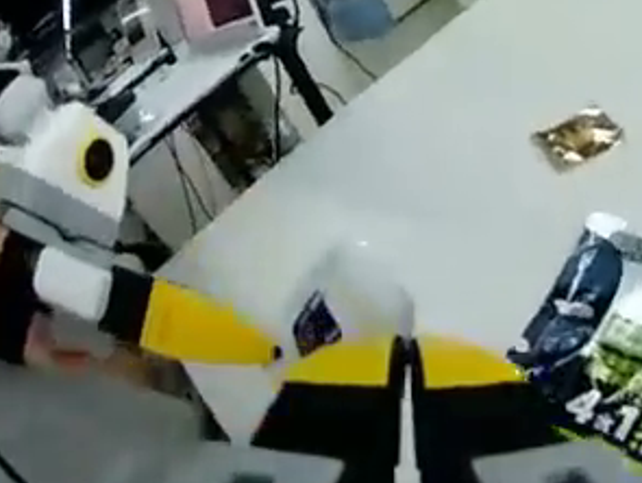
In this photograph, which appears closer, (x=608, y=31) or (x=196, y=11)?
(x=608, y=31)

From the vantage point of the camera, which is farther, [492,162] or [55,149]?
[492,162]

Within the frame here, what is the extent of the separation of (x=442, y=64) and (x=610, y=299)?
428 mm

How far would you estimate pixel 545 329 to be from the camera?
0.218 m

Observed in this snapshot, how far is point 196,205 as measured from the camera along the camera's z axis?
1.958m

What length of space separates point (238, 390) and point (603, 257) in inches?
9.95

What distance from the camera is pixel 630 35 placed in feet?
1.176

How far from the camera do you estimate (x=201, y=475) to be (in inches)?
2.40

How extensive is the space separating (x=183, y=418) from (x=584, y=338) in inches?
10.58

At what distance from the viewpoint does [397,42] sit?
3.048 meters

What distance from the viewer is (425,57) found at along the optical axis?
22.94 inches

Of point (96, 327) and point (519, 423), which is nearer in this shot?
point (519, 423)

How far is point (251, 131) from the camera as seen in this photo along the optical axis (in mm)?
2228

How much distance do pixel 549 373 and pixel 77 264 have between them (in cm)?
21.3

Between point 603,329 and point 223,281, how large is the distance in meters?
0.328

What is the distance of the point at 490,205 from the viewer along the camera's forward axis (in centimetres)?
31.3

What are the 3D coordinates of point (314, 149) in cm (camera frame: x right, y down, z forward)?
(-0.9, -11.0, 54.2)

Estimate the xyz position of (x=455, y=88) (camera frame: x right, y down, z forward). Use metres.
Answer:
(0.150, -0.171, 0.476)

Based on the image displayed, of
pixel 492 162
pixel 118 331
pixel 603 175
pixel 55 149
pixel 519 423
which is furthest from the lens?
pixel 492 162

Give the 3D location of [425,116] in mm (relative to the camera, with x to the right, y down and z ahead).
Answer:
(110, -132, 463)

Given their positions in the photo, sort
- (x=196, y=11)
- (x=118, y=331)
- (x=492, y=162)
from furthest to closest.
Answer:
(x=196, y=11), (x=492, y=162), (x=118, y=331)

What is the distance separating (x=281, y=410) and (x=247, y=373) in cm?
25.5

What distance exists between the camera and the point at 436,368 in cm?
9.3
